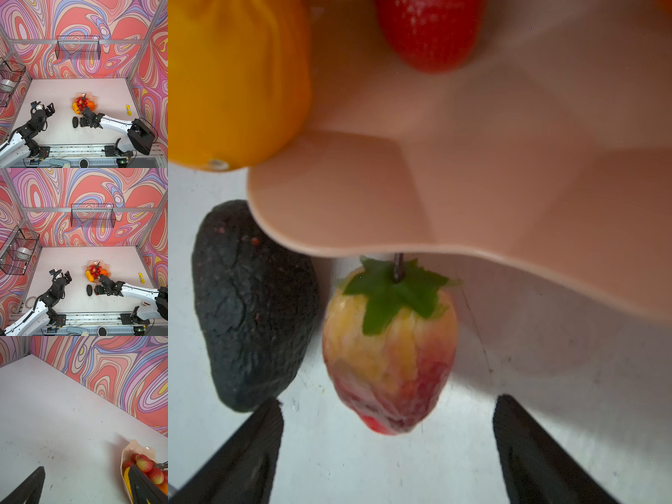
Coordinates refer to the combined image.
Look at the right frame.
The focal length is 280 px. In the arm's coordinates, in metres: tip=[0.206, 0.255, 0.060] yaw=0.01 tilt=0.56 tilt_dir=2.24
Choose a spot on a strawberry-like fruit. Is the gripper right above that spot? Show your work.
Strawberry-like fruit: pixel (389, 353)
Where the gripper would land: (382, 411)
Error right in the image ≈ 0.004 m
Error up in the image ≈ 0.021 m
Image right, in the arm's axes = (cos(yaw), sin(yaw)) = (cos(0.01), sin(0.01)) = (1.000, 0.010)
Image up, in the arm's axes = (-sin(yaw), cos(yaw)) = (-0.010, 1.000)
Move = error right × image right + error up × image up = 0.004 × (1.000, 0.010) + 0.021 × (-0.010, 1.000) = (0.004, 0.021) m
Target = tip + move = (0.206, 0.255) + (0.004, 0.021) = (0.210, 0.276) m
Distance to move = √(0.004² + 0.021²) = 0.021 m
Lined up (within 0.02 m)? 0.021 ≥ 0.02, so no
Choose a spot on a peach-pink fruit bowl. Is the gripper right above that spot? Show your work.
Peach-pink fruit bowl: pixel (520, 196)
Where the gripper would land: (382, 411)
Error right in the image ≈ 0.042 m
Error up in the image ≈ 0.066 m
Image right, in the arm's axes = (cos(yaw), sin(yaw)) = (cos(0.01), sin(0.01)) = (1.000, 0.010)
Image up, in the arm's axes = (-sin(yaw), cos(yaw)) = (-0.010, 1.000)
Move = error right × image right + error up × image up = 0.042 × (1.000, 0.010) + 0.066 × (-0.010, 1.000) = (0.041, 0.066) m
Target = tip + move = (0.206, 0.255) + (0.041, 0.066) = (0.247, 0.321) m
Distance to move = √(0.041² + 0.066²) = 0.078 m
Lined up (within 0.02 m)? 0.078 ≥ 0.02, so no
